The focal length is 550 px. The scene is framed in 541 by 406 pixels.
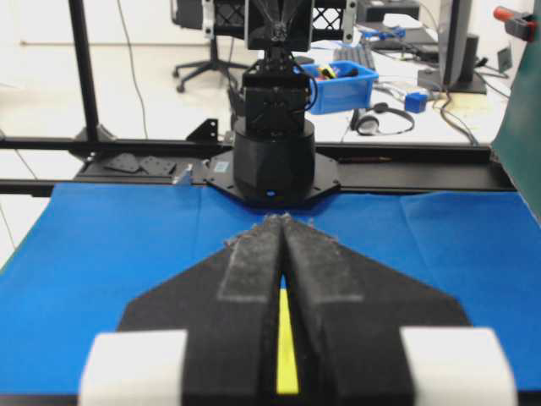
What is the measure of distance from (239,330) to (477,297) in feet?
1.817

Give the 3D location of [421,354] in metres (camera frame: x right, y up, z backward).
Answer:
(0.022, -0.020, -0.078)

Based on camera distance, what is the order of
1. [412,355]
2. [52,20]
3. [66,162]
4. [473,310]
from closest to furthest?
[412,355] < [473,310] < [66,162] < [52,20]

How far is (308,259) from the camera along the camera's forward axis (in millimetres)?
114

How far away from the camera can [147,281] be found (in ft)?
1.926

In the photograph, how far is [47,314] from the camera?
1.752ft

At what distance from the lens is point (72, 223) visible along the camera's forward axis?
0.678 meters

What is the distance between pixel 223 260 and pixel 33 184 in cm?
74.0

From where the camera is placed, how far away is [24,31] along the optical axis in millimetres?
3803

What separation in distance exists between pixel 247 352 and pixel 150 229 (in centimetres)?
61.3

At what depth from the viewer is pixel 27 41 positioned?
3.837 m

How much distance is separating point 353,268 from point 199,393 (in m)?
0.042

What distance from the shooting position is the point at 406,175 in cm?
83.0

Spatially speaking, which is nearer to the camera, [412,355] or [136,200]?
[412,355]

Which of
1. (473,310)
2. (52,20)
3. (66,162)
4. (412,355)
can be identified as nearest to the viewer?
(412,355)

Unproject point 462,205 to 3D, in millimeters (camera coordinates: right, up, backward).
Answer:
(269, 7, -755)

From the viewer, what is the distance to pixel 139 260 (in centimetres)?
61.8

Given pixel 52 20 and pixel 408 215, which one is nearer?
pixel 408 215

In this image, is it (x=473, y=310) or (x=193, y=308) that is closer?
(x=193, y=308)

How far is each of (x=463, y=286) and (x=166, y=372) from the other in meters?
0.569

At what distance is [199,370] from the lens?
77mm

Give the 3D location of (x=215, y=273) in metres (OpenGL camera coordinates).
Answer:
(-0.010, -0.012, -0.104)

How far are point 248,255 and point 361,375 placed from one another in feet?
0.147
